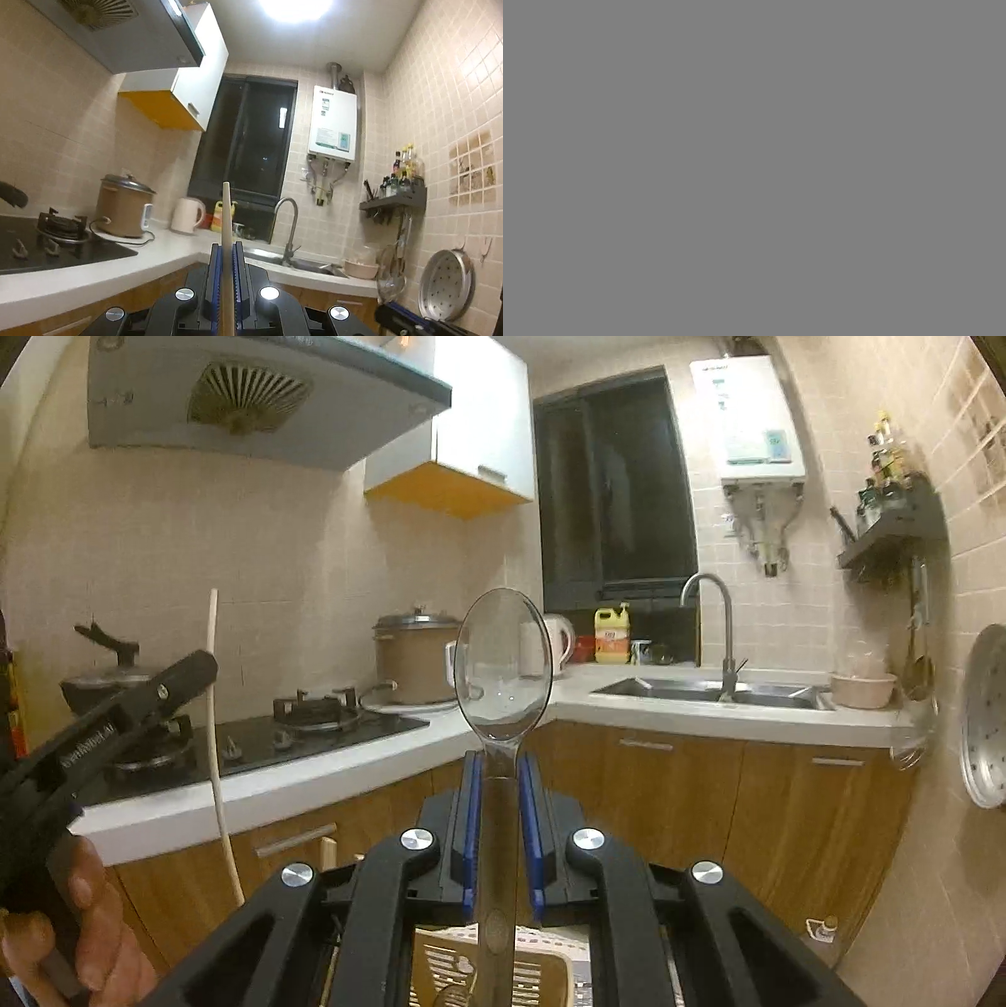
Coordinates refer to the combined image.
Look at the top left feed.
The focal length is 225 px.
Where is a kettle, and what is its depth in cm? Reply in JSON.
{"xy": [189, 214], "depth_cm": 142.9}
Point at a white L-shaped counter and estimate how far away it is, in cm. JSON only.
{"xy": [163, 256], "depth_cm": 76.0}
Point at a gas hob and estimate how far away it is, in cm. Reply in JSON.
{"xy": [61, 227], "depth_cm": 56.5}
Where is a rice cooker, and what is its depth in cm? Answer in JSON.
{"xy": [125, 205], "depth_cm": 86.2}
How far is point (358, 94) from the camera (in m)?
1.48
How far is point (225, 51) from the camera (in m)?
1.42
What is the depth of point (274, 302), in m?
0.07
